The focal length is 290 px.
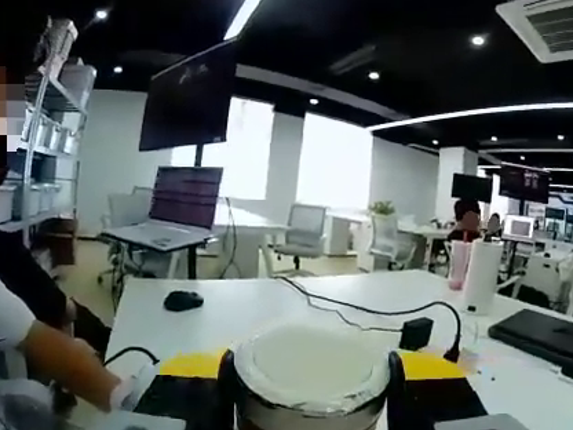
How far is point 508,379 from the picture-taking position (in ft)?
1.126

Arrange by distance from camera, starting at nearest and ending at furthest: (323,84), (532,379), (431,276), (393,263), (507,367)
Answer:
(532,379), (507,367), (431,276), (393,263), (323,84)

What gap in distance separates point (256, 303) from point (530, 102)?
13.572ft

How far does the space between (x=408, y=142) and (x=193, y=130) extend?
5932 mm

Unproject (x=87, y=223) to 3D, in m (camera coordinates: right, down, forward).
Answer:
(-3.185, 0.120, 3.850)

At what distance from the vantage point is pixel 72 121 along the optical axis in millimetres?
2661

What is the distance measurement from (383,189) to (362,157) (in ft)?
2.527

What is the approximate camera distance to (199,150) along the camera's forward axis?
1086 mm

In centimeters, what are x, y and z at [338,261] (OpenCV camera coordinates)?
(78.6, 70.3, 435.6)

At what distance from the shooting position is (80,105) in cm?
246.3

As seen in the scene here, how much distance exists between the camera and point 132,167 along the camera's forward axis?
4.137 m

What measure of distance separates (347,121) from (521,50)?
3784mm

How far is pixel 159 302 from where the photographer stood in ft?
2.092

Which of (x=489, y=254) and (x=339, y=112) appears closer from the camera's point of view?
(x=489, y=254)

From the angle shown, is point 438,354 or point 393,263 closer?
point 438,354

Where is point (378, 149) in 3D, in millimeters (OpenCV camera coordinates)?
(1839, -1338, 5591)

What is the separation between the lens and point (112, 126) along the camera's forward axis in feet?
12.928

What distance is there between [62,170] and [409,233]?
418.6 centimetres

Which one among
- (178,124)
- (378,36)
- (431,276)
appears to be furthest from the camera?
(378,36)

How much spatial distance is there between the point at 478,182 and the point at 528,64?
1755 millimetres

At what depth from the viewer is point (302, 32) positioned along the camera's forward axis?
293.8 centimetres

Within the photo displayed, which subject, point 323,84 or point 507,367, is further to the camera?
point 323,84

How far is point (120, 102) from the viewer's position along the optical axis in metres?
3.962
